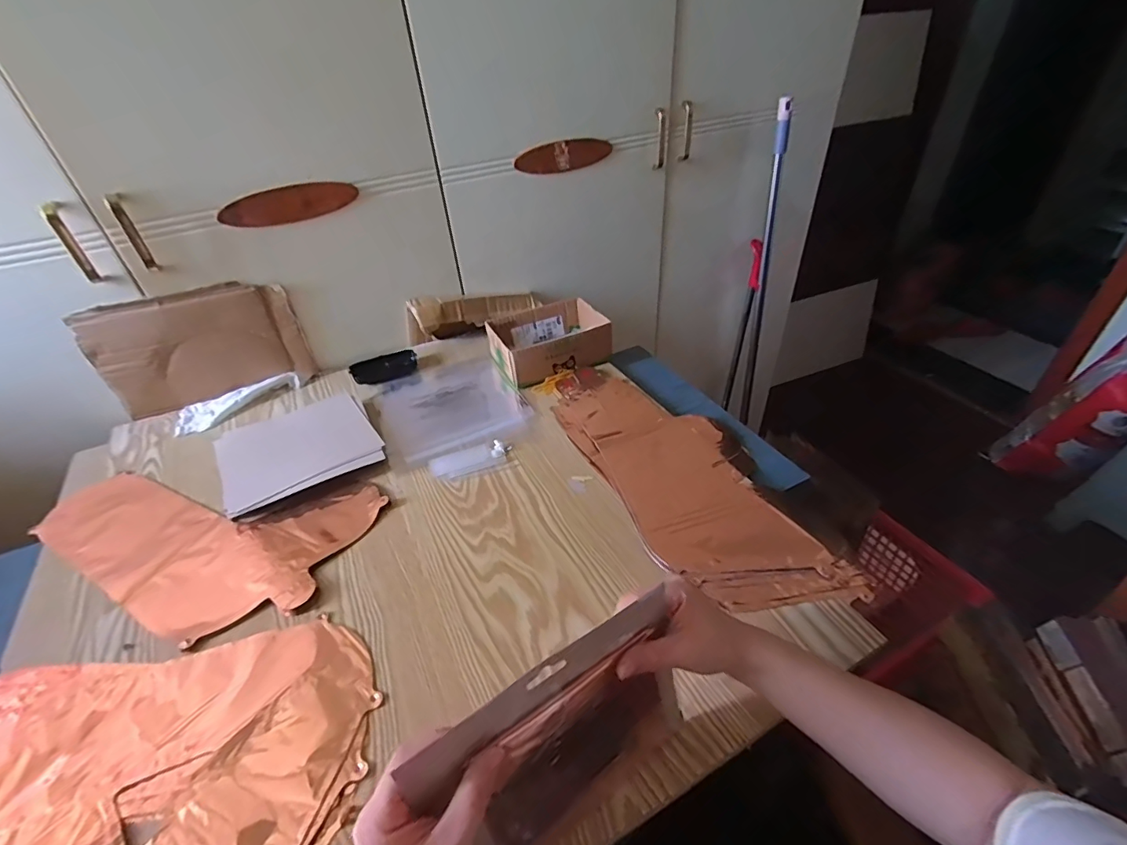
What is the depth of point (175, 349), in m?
0.755
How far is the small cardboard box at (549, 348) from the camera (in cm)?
84.1
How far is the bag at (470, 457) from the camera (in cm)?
67.0
